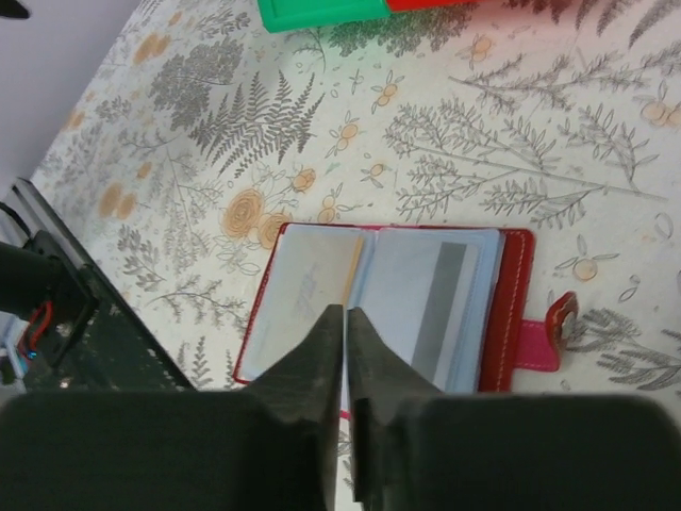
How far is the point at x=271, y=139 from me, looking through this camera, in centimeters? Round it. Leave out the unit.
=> 35
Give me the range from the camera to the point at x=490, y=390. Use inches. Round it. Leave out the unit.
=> 7
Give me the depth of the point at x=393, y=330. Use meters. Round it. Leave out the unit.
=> 0.22
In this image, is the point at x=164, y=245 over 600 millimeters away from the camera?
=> No
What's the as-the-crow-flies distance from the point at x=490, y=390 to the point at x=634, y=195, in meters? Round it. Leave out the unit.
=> 0.10
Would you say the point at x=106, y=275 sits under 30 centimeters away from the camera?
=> No
